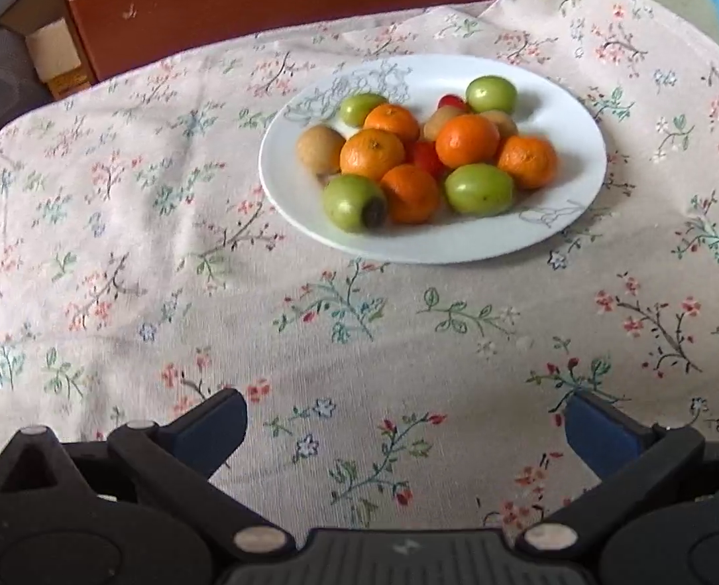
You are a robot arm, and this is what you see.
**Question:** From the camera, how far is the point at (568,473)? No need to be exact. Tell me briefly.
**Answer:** Its depth is about 0.17 meters.

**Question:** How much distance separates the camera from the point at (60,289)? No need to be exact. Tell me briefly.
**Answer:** Its depth is about 0.27 meters.

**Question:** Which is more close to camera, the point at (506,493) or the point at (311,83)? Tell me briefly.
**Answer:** It's the point at (506,493).

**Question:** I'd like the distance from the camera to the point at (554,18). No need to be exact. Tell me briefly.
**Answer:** I'd estimate 0.35 meters.

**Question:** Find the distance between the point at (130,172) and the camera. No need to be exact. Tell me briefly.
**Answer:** It's roughly 0.32 meters from the lens.

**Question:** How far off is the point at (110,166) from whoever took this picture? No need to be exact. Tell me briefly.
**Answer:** Close to 0.34 meters.

